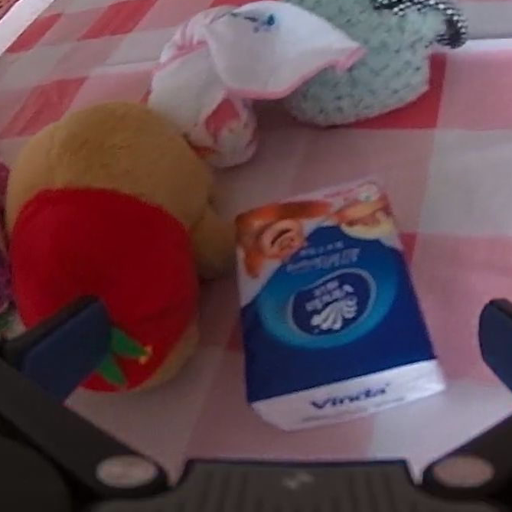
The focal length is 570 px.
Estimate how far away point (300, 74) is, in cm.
19.7
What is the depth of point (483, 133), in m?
0.211
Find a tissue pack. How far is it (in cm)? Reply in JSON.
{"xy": [335, 329], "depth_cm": 14.5}
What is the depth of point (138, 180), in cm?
16.4
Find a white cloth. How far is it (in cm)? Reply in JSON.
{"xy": [233, 56], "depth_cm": 20.2}
